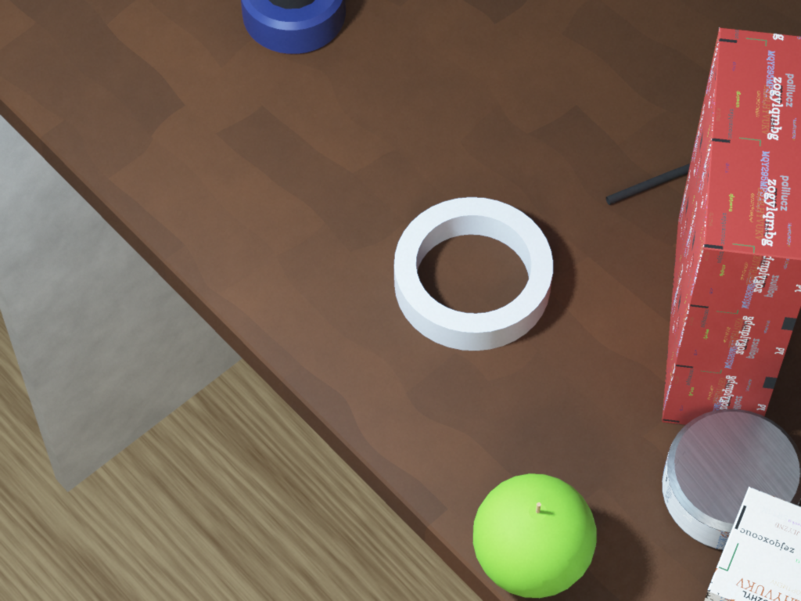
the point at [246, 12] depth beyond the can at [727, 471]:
0.19 m
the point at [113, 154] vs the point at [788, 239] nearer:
The point at [788, 239]
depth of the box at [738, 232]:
1.15 m
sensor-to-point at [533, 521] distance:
1.22 m
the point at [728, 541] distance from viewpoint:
1.09 m
